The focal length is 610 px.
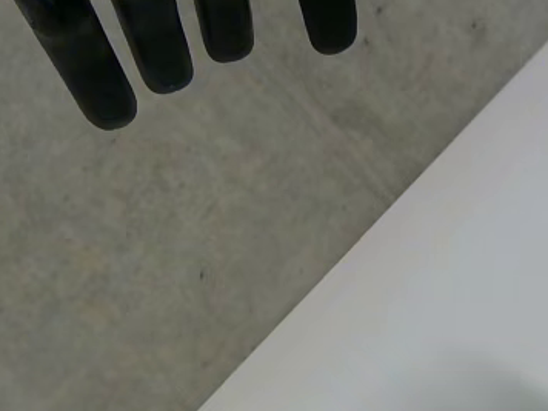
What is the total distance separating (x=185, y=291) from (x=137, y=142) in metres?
0.163

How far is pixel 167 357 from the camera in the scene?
64.9 cm

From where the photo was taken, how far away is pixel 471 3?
691mm

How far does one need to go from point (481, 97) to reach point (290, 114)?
0.232 meters

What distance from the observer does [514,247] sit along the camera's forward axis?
15.97 inches

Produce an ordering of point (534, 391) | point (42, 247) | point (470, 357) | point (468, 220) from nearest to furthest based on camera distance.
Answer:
point (534, 391) < point (470, 357) < point (468, 220) < point (42, 247)

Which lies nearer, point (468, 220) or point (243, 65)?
point (468, 220)

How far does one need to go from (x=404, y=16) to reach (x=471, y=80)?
4.35 inches

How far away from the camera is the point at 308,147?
0.665 meters

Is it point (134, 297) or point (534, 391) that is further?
point (134, 297)

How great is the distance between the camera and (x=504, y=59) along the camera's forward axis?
70.3 cm

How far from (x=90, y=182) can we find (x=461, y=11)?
0.453 meters

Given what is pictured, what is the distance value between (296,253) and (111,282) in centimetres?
19.6

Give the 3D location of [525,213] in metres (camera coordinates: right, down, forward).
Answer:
(0.184, 0.006, 0.427)

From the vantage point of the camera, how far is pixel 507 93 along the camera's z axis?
2.225 ft

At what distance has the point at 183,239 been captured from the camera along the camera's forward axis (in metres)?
0.645

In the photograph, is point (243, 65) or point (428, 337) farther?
point (243, 65)

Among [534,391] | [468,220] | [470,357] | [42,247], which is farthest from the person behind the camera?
[42,247]

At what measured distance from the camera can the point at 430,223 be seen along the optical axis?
55.1 cm

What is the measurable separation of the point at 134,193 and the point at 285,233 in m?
0.164

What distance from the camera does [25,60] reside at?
0.608 m

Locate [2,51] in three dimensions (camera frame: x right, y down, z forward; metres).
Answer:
(-0.259, -0.147, 0.603)

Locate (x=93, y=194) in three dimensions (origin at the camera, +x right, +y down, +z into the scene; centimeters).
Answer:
(-18.1, -1.1, 62.6)
